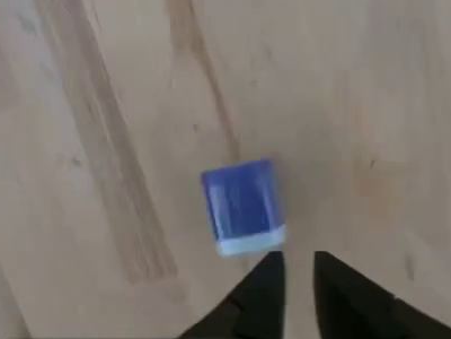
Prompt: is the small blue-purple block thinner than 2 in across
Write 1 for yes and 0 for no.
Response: 1

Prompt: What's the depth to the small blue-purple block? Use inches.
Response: 5.3 in

